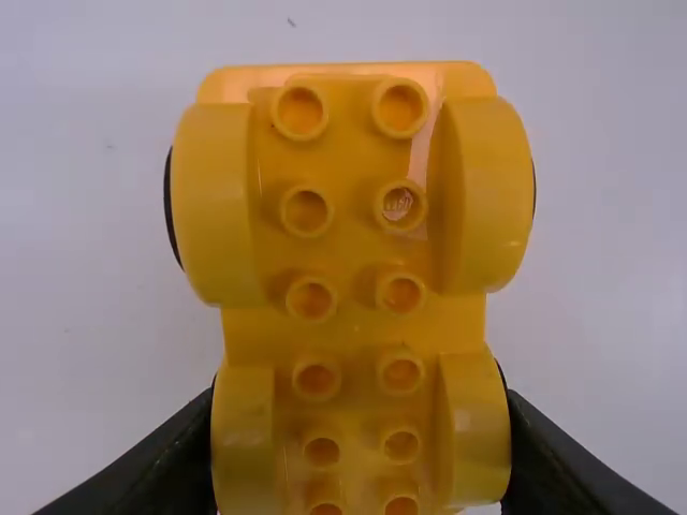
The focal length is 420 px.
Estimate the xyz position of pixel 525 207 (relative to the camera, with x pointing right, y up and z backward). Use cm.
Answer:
(2.7, 0.8, -6.5)

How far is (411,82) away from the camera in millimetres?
68

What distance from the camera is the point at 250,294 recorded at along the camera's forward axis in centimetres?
7.0

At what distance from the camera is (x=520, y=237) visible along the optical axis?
0.218 feet

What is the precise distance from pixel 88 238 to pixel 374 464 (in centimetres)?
14.8

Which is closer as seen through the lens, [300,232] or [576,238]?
[300,232]

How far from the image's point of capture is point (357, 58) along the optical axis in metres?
0.16

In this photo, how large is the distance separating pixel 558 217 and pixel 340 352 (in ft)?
0.42

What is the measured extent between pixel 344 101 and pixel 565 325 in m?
0.15

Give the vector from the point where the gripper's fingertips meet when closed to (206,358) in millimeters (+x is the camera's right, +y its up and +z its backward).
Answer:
(-61, -6, -77)

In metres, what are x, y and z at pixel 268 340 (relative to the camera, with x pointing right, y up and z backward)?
(-0.016, -0.015, -0.079)

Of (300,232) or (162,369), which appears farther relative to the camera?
(162,369)

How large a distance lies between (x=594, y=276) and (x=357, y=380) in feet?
0.44

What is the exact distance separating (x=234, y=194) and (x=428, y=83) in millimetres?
39

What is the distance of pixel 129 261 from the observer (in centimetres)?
16.9

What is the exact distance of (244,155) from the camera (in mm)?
64

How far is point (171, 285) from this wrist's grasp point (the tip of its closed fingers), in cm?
10.8

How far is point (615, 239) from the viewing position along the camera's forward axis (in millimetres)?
171

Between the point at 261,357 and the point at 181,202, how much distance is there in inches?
1.31

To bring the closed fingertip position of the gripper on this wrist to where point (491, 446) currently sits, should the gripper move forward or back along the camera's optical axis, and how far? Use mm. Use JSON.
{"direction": "back", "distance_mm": 21}

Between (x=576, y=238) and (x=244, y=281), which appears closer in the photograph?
(x=244, y=281)

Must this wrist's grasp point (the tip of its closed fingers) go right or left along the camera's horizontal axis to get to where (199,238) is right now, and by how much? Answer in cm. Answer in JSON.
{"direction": "left", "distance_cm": 2.4}

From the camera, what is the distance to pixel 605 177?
0.17m

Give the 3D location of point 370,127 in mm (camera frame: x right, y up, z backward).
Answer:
(3, 23, -71)

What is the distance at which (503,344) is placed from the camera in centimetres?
17.3
